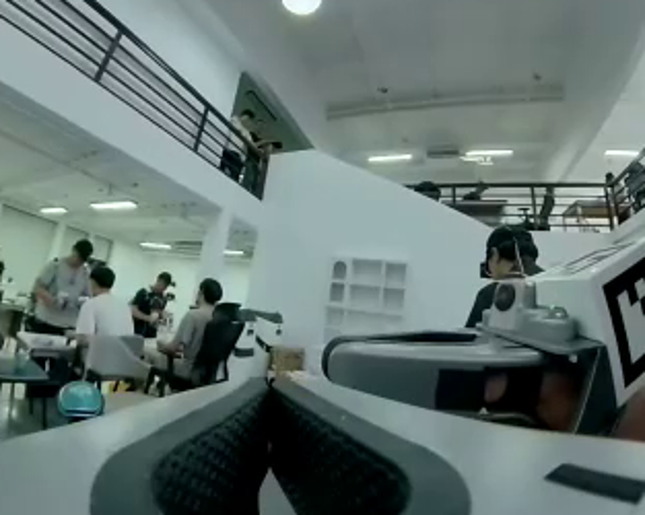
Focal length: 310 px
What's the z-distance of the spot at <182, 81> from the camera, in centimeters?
354.8

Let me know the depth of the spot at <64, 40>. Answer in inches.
79.1

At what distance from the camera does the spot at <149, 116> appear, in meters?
3.216

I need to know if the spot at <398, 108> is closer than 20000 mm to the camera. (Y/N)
Y

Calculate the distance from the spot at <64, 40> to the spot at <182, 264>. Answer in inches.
247.6

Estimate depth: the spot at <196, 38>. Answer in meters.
3.865

